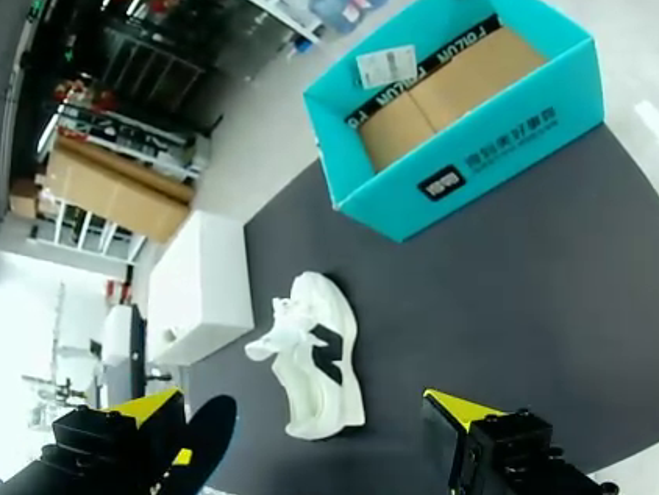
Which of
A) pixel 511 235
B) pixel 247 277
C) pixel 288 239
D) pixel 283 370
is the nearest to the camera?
pixel 511 235

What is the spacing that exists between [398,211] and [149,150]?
348.6cm

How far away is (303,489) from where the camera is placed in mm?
507

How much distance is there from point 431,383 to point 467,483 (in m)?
0.395

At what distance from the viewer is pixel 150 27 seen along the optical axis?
259.9 centimetres

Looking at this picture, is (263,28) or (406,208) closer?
(406,208)

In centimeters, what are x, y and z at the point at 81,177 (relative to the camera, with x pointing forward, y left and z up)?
(270.1, 255.2, 81.3)

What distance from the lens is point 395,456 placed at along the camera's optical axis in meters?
0.418

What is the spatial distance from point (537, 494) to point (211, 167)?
140.92 inches

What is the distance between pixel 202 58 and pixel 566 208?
3867 mm

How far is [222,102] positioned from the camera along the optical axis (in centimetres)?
367.3

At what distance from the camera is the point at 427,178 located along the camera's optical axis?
399 millimetres

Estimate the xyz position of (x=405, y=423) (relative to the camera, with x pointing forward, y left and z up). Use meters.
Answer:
(0.428, -0.116, -0.256)

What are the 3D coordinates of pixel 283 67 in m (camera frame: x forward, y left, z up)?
(2.786, 0.402, 1.712)

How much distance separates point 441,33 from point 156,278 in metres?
0.995

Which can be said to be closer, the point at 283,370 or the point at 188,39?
the point at 283,370

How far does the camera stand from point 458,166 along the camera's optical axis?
0.384 m

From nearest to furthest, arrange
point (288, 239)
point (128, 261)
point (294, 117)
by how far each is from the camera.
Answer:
point (288, 239), point (294, 117), point (128, 261)

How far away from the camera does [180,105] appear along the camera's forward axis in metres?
4.152

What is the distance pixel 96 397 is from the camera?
2080 millimetres

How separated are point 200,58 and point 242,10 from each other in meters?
0.743

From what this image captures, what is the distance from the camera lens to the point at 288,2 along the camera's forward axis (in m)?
2.229
